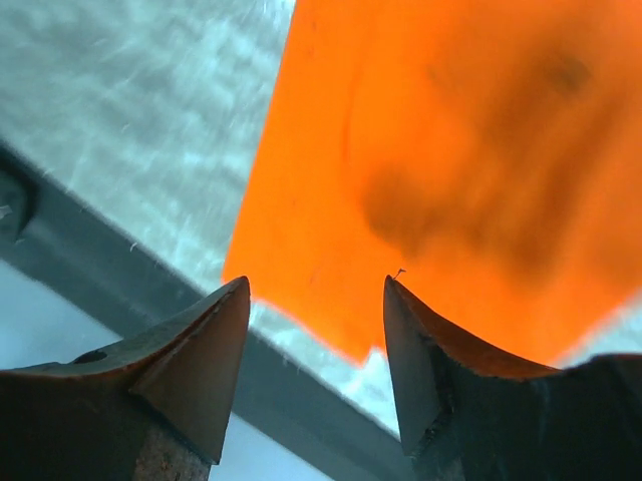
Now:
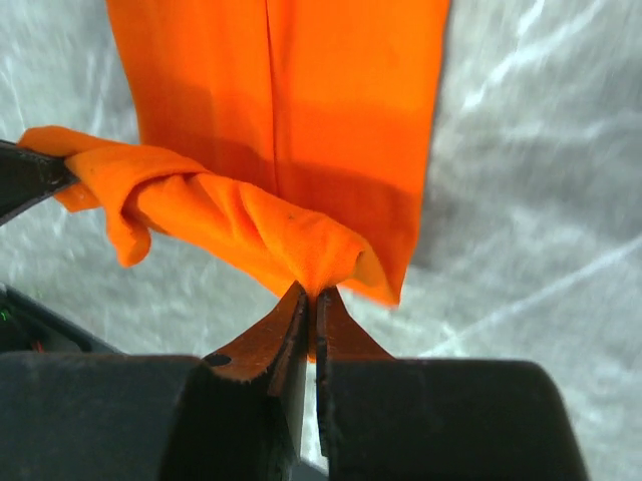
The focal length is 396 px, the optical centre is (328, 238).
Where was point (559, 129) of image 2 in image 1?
out of view
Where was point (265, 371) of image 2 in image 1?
on the gripper
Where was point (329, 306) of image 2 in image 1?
on the gripper
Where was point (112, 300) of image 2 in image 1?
[107, 126]
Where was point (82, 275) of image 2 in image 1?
[56, 67]
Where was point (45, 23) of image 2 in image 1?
out of view
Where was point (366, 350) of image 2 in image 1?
on the gripper
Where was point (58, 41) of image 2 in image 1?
out of view
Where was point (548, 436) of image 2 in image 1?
on the gripper
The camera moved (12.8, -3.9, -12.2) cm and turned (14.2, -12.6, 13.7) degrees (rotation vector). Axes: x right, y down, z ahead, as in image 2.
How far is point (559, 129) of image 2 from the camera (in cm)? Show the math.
Match in image 1: out of view, so can't triangulate
Estimated depth ≈ 18.0 cm
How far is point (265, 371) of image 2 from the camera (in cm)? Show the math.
Match in image 1: it moves with the camera, so can't triangulate
Estimated depth ≈ 6.6 cm
